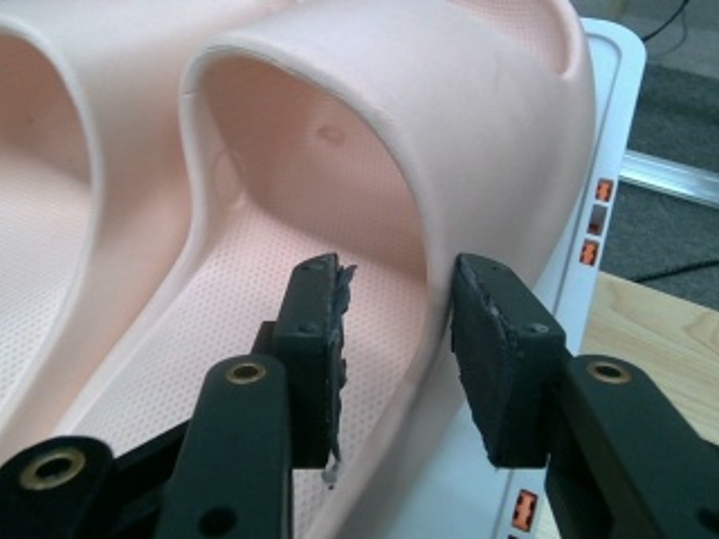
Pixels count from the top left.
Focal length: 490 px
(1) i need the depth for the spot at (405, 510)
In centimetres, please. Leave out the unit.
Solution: 13.3
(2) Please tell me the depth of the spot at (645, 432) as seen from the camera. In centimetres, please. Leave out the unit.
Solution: 5.8
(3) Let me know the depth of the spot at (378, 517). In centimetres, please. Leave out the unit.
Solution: 12.4
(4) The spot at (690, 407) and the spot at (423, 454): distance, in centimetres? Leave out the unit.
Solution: 24.2
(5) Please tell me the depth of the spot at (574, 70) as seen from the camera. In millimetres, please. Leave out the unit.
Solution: 154
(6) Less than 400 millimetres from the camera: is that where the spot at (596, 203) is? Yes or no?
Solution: yes
